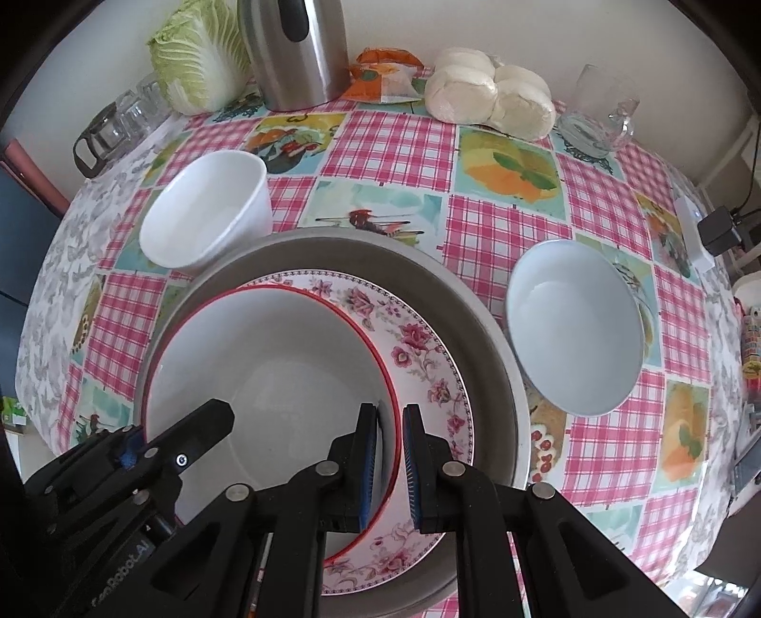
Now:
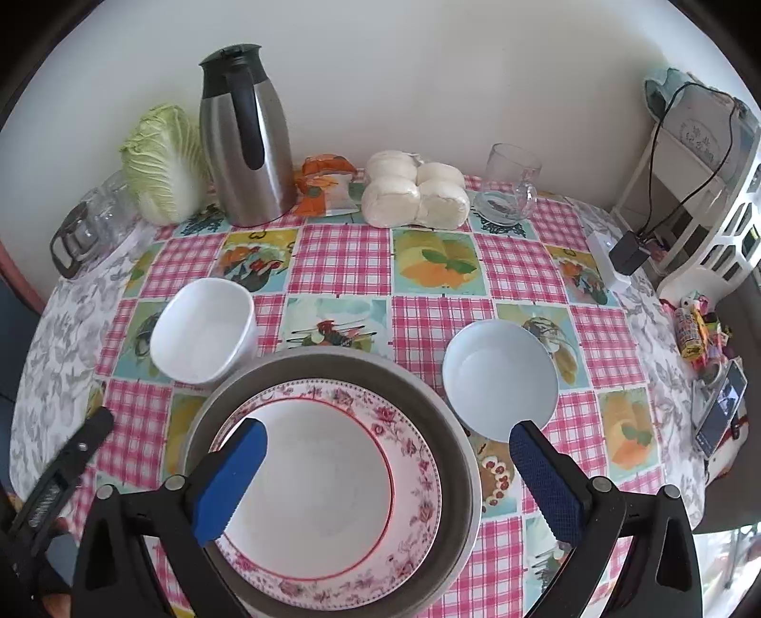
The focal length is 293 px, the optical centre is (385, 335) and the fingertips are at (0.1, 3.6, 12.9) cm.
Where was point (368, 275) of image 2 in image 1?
[424, 166]
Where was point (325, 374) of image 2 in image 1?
[342, 267]
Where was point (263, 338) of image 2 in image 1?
[279, 224]
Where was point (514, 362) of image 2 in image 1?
[595, 305]
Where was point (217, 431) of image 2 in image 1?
[182, 322]
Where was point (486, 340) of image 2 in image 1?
[565, 268]
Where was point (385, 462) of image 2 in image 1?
[392, 400]
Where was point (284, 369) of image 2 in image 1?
[289, 255]
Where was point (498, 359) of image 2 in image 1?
[576, 297]
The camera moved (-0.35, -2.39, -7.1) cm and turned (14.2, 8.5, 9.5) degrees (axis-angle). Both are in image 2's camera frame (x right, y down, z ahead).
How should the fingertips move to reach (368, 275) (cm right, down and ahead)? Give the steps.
In image 1: (424, 166)
Lens distortion: too large to triangulate
Depth: about 34.6 cm
Right of the camera = (x - centre x) * depth / focal length = (368 - 385) * 34.6 / 293 = -2.0 cm
Down from the camera = (y - centre y) * depth / focal length = (275 - 335) * 34.6 / 293 = -7.1 cm
From the fingertips = (right, down, depth) - fingertips = (-2.0, -7.1, 34.6) - (0.1, 3.6, 12.9) = (-2.1, -10.7, 21.7) cm
If I closed now, would that point be between the fingertips? no
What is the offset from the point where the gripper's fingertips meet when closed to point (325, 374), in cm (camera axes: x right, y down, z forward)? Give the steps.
In image 1: (342, 267)
Lens distortion: small
With the camera's turn undone = (342, 267) rotated by (-14.2, -8.5, -9.5) degrees = (293, 351)
Shift in x = 293 - 325 = -32 px
Pixels from centre = 293 - 385 = -92 px
Depth = (focal length * move right - pixels from centre * move ahead) / shift = (293 * (-0.35) - (-92) * (-7.1)) / (-32) = (-102.55 - 653.2) / (-32) = -755.75 / (-32) = 23.6 cm
Right of the camera: about -5.0 cm
Down from the camera: about 3.2 cm
From the fingertips = (right, down, depth) - fingertips = (-5.0, 3.2, 23.6) - (0.1, 3.6, 12.9) = (-5.1, -0.4, 10.7) cm
If I closed now, would that point be between the fingertips? no
